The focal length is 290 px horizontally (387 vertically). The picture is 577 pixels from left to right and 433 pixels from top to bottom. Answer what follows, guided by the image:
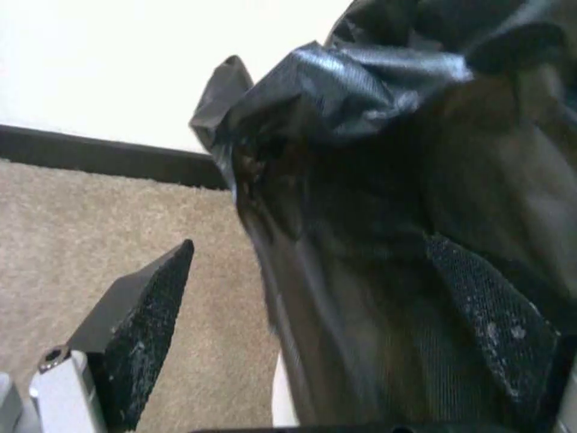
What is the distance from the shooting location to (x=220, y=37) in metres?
0.41

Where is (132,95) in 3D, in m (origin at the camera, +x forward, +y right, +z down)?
(0.450, -0.241, -0.142)

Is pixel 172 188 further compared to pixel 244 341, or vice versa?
pixel 172 188

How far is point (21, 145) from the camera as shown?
477 mm

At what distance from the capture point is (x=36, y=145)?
48.0cm

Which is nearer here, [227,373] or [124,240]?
[227,373]

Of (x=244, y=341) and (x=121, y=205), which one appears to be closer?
(x=244, y=341)

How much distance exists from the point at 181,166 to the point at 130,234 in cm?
12.4

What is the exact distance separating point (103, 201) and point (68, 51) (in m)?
0.18

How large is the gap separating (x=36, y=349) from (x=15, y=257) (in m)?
0.12

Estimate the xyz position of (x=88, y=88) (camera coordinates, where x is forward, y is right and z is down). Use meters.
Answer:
(0.437, -0.302, -0.147)

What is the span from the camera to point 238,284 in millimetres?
465

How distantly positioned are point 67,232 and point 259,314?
31.3 centimetres

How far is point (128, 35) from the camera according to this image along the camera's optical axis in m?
0.40

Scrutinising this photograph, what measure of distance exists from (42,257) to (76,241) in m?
0.04

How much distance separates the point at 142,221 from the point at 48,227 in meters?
0.13

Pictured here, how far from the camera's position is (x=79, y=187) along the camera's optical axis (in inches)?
19.43

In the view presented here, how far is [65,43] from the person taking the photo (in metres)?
0.40

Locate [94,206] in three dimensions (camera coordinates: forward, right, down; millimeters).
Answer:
(483, -322, -14)

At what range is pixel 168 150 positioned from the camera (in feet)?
1.68

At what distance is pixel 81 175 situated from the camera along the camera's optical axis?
508 mm
